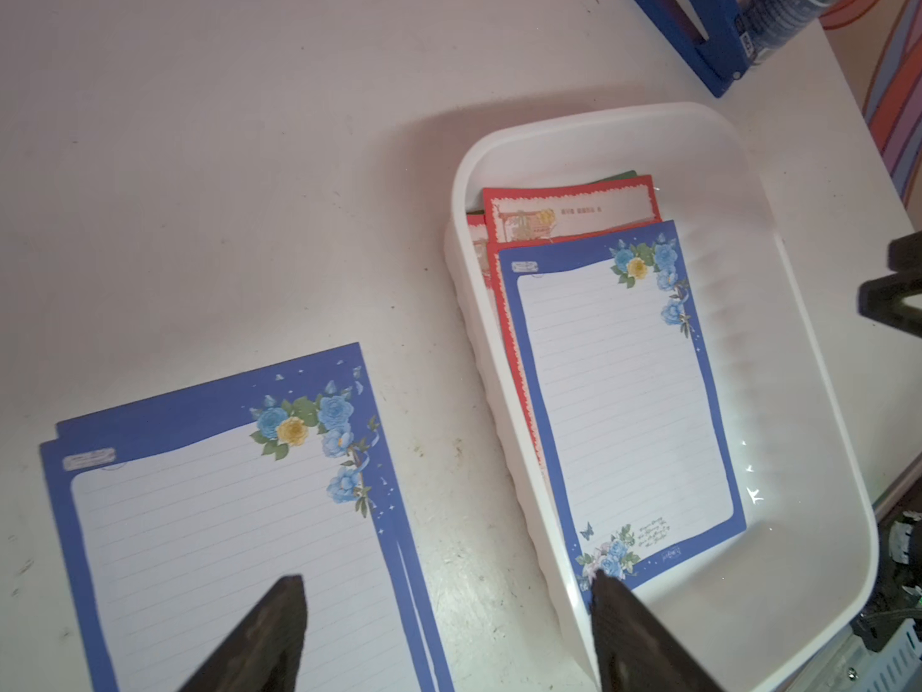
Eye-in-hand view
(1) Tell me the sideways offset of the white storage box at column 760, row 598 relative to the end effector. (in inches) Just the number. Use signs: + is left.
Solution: -8.9
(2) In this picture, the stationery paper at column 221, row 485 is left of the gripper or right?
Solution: left
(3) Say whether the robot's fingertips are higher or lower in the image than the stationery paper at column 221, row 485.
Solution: lower
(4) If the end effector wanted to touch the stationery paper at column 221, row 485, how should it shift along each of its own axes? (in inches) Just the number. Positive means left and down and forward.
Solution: [5.1, 3.3, 5.0]
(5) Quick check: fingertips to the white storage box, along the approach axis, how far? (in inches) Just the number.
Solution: 5.3
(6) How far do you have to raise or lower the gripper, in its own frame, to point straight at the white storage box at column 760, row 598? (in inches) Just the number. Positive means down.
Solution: 7.5
